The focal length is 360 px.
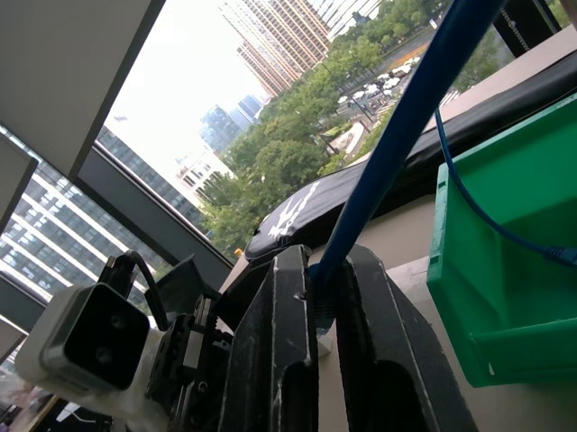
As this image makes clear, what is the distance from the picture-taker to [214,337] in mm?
193

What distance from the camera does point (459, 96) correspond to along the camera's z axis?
638mm

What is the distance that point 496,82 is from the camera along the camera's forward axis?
1.850 ft

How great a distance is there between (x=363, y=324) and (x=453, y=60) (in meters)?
0.047

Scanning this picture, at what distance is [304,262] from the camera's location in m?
0.085

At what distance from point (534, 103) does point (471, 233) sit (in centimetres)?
23.9

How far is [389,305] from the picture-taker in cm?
6.9

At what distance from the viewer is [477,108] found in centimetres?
47.1

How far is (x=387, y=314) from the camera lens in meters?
0.067

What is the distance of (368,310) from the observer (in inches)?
2.64

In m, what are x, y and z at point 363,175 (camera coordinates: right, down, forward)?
(0.015, -0.008, 0.067)

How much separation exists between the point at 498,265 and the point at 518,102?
9.76 inches

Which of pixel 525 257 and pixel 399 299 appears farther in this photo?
pixel 525 257

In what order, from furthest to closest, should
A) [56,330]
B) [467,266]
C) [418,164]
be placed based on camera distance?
1. [418,164]
2. [467,266]
3. [56,330]

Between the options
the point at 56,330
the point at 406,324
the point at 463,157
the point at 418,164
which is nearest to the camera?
the point at 406,324

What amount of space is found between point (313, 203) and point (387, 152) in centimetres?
61.8

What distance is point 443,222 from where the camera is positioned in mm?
257

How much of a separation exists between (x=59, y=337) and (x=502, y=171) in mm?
337

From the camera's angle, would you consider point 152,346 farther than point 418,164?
No

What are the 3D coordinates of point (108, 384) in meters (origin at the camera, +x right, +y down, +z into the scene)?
(-0.080, 0.077, 0.162)

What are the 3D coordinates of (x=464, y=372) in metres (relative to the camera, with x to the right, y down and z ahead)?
(0.106, 0.091, 0.206)

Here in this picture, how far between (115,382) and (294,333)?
0.459 ft
